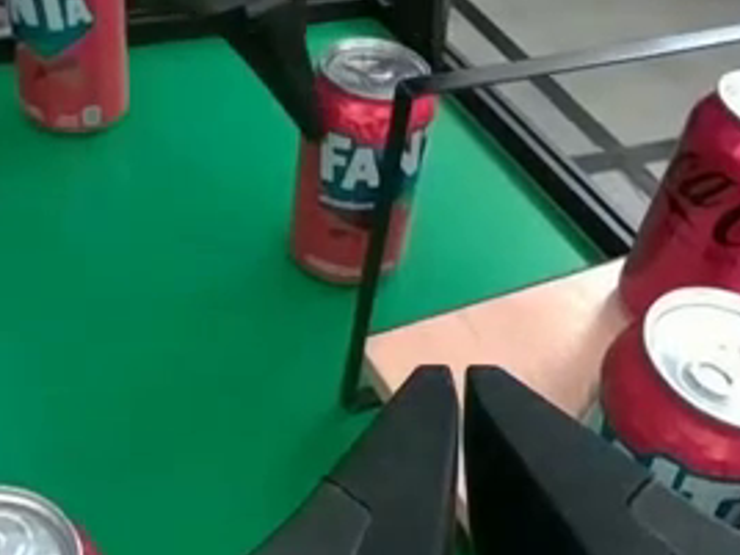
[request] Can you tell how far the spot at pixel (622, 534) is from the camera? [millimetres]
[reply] Approx. 65 mm
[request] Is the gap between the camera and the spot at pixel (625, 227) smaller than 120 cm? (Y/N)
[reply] Y
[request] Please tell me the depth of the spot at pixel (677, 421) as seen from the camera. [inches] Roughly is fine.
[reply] Approx. 10 in
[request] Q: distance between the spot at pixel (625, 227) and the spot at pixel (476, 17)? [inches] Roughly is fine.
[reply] Approx. 83 in
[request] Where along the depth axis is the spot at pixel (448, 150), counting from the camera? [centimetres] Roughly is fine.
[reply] Approx. 60 cm
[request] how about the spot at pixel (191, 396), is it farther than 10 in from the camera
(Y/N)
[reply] Y
